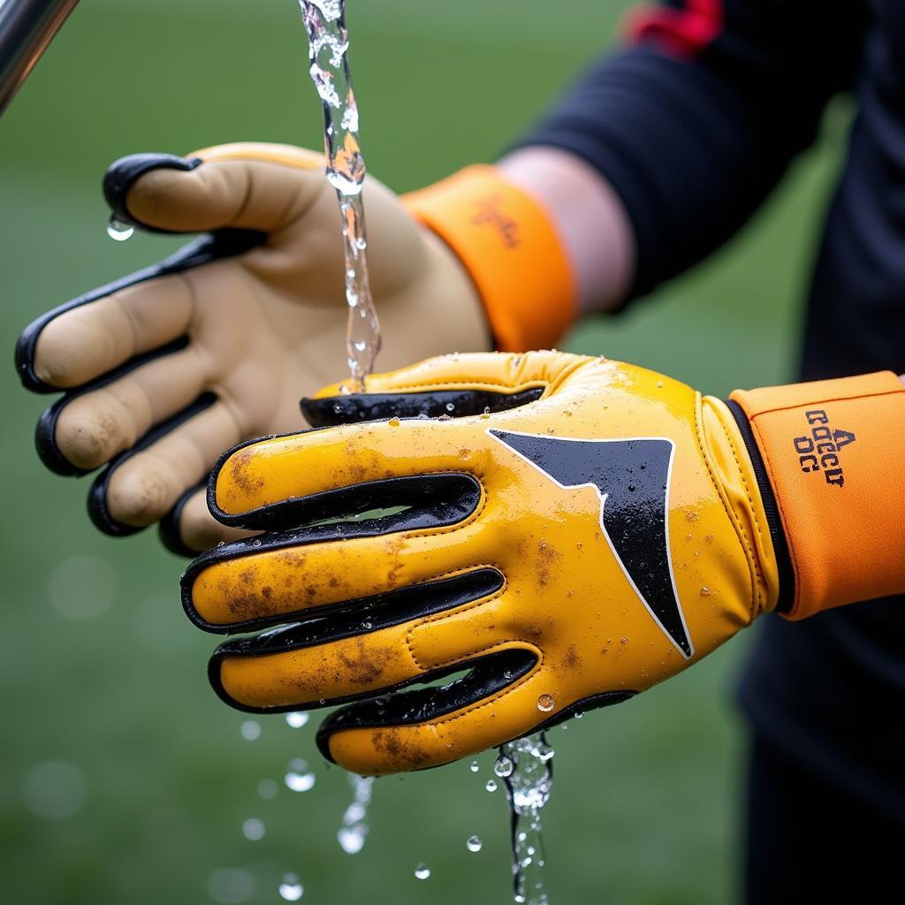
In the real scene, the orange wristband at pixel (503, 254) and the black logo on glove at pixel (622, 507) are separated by 199 millimetres, point to point.
